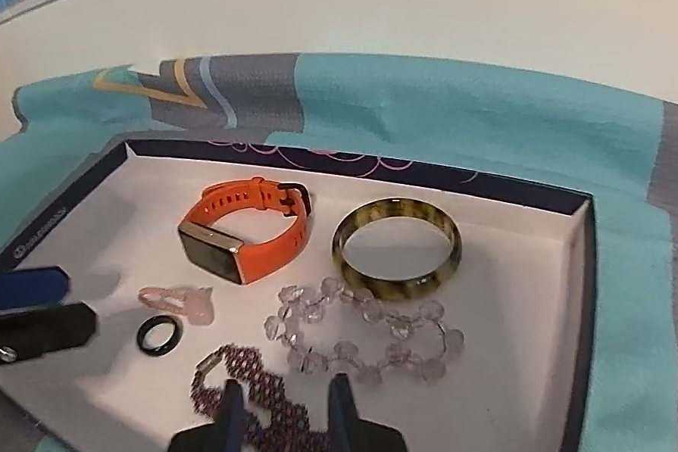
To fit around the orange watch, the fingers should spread 6.4 centimeters.
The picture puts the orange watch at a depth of 21.6 centimeters.
